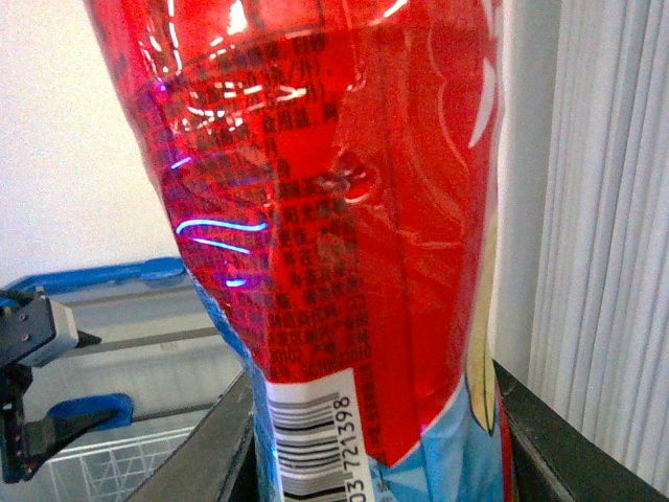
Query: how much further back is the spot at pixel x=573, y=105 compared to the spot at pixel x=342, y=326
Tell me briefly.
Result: Around 52.0 centimetres deeper.
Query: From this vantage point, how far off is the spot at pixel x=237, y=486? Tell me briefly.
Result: About 6.5 centimetres from the camera.
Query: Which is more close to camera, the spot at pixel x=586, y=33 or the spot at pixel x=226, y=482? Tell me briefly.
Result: It looks like the spot at pixel x=226, y=482 is nearer.
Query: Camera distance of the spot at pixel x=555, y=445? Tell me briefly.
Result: 6.7 centimetres.
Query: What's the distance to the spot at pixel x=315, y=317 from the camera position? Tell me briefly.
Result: It's roughly 6.1 centimetres from the lens.
